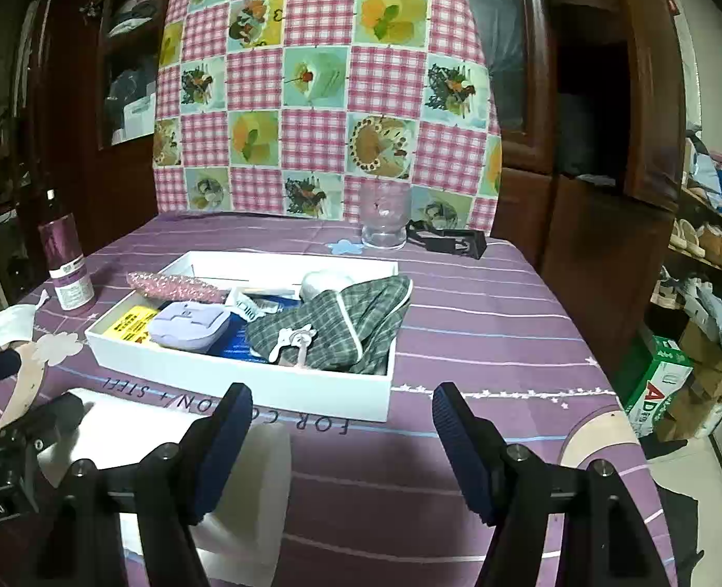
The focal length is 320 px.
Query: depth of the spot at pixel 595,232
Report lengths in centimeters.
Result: 53.9 centimeters
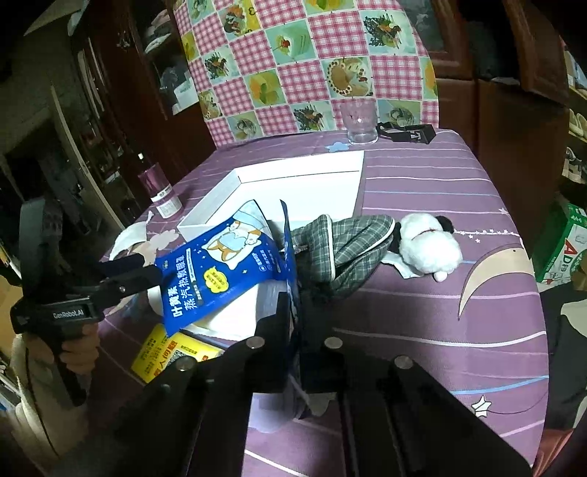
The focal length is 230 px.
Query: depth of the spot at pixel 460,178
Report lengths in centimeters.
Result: 27.8 centimeters
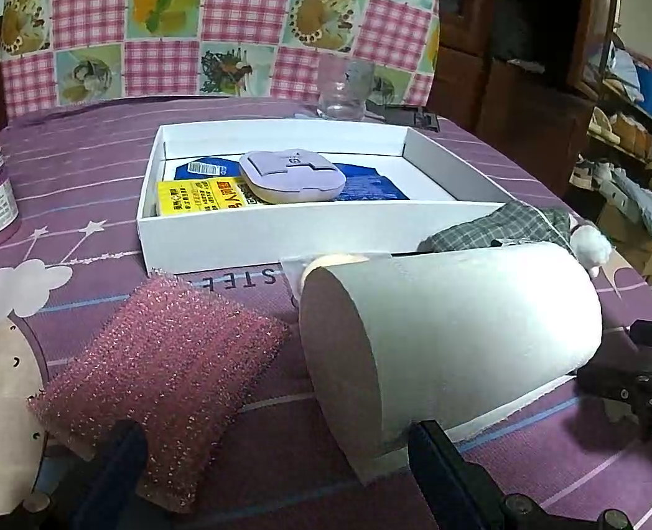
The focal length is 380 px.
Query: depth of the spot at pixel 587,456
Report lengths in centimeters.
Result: 14.6 centimeters
